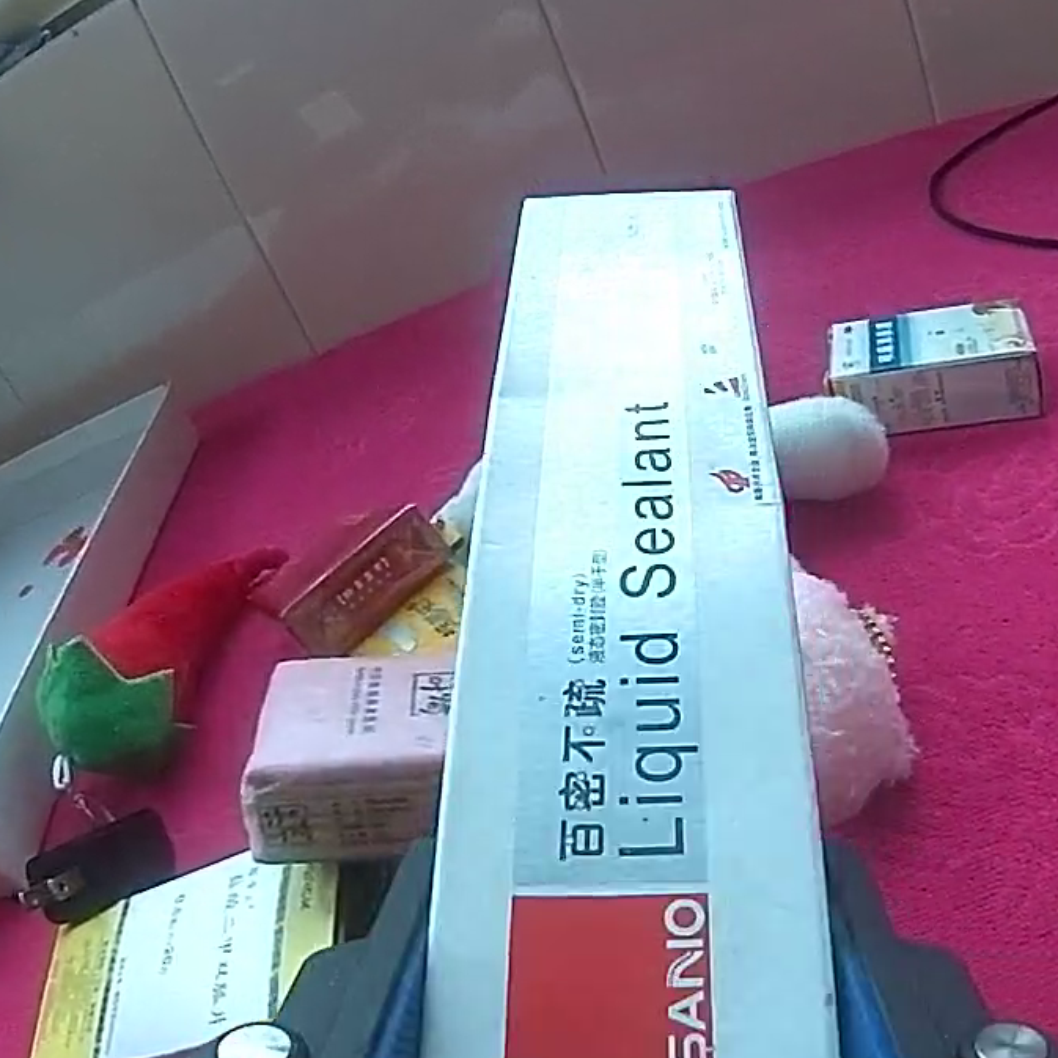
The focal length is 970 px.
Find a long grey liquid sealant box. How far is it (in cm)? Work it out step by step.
Pixel: (629, 650)
Edge pixels: (453, 683), (802, 683)
Apparent size = 802 - 453 = 349 px
Physical size ≈ 4.3 cm
Distance from the camera = focal length × physical size / apparent size = 970 × 4.3 / 349 = 12.0 cm
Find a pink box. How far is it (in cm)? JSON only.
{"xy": [343, 760], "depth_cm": 19.4}
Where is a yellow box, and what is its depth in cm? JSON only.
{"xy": [173, 977], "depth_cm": 20.3}
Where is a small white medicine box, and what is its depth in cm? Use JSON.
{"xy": [933, 365], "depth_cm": 28.8}
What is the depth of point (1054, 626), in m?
0.233
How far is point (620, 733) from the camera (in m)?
0.114
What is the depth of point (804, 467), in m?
0.279
